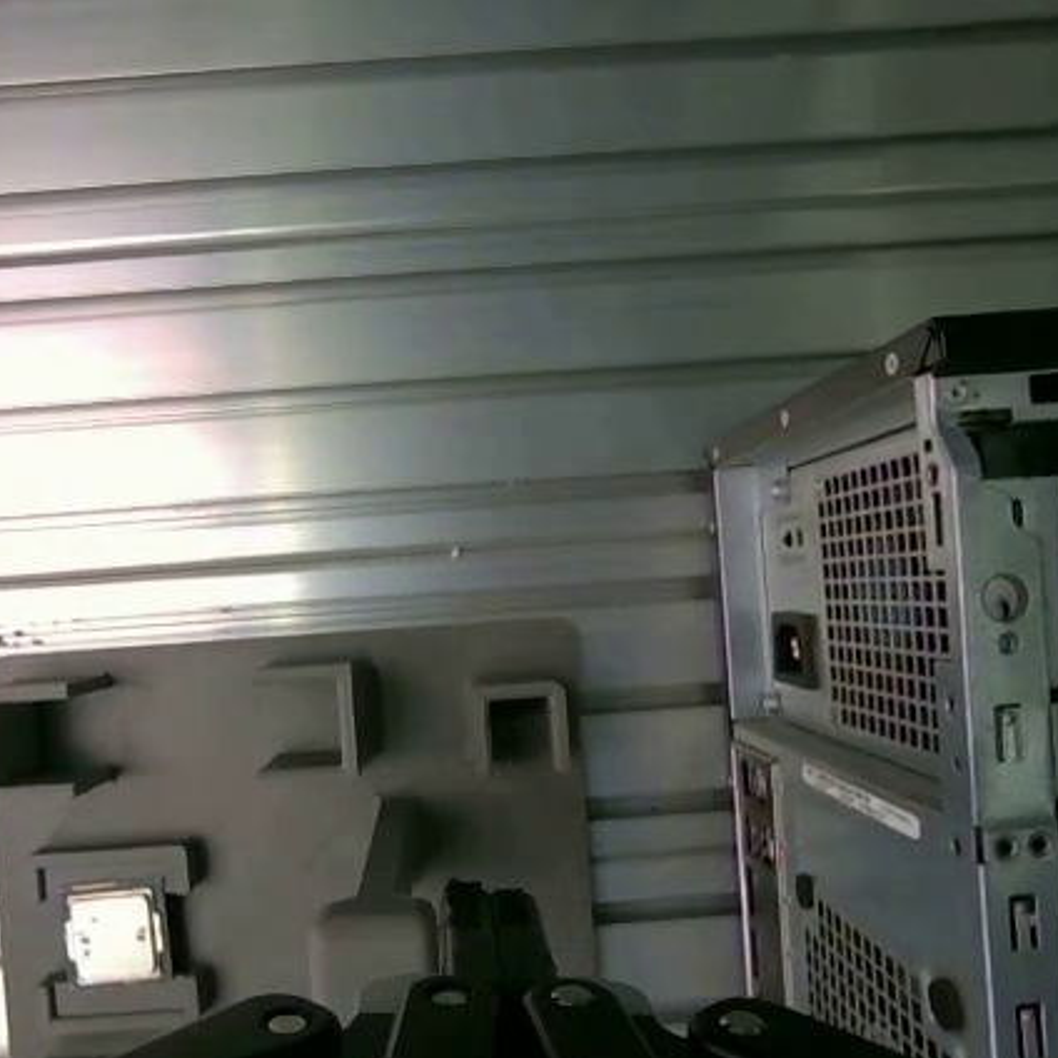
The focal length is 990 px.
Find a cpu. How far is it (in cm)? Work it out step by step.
Position in the image: (116, 934)
Endpoints: (66, 935), (163, 935)
Span in the image = 163 − 66 = 97 px
Actual span ≈ 3.5 cm
Distance from the camera = focal length × actual span ÷ span in the image = 990 × 3.5 ÷ 97 = 35.7 cm
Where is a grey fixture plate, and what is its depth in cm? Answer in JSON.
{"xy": [280, 834], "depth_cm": 36.1}
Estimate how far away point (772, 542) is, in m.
0.342
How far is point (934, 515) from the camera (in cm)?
20.1
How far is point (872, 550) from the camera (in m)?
0.266
